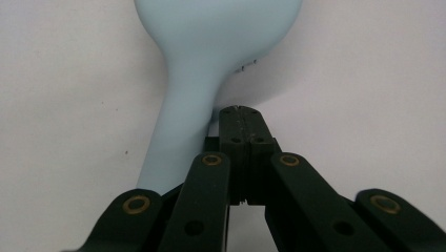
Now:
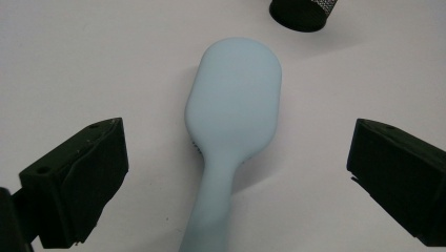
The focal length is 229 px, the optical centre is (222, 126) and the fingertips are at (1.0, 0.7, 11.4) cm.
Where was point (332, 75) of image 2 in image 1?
out of view
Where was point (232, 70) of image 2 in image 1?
out of view
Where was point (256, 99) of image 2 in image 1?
out of view
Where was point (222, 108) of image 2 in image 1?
out of view
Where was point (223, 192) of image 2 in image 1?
[194, 119]
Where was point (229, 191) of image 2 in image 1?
[208, 116]
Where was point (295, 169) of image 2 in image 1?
[323, 82]
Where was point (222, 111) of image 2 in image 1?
out of view
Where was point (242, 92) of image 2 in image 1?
out of view
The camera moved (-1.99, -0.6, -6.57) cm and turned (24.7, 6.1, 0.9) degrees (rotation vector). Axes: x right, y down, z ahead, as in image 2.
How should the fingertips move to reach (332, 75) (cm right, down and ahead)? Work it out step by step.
In image 1: out of view, so can't triangulate
Depth ≈ 26.4 cm
Right of the camera = (x - centre x) * depth / focal length = (332 - 222) * 26.4 / 229 = 12.7 cm
Down from the camera = (y - centre y) * depth / focal length = (75 - 126) * 26.4 / 229 = -5.9 cm
Offset = (right, down, depth) - fingertips = (12.7, -5.9, 26.4) - (1.0, 0.7, 11.4) = (11.7, -6.6, 15.0) cm
Is that point where the fingertips would close? no
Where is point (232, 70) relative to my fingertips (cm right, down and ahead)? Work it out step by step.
In image 1: out of view, so can't triangulate
Depth ≈ 18.5 cm
Right of the camera = (x - centre x) * depth / focal length = (232 - 222) * 18.5 / 229 = 0.8 cm
Down from the camera = (y - centre y) * depth / focal length = (70 - 126) * 18.5 / 229 = -4.5 cm
Offset = (right, down, depth) - fingertips = (0.8, -4.5, 18.5) - (1.0, 0.7, 11.4) = (-0.2, -5.2, 7.1) cm
Is that point where the fingertips would close? no
